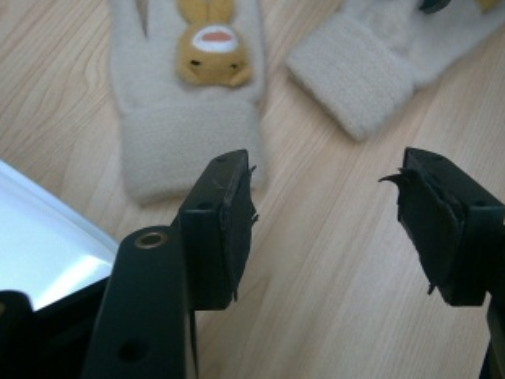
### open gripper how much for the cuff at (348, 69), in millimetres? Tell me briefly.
Around 72mm across.

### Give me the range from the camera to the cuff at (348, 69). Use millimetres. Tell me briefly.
The depth is 217mm.

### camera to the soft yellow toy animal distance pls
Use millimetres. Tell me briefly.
It's 198mm away.

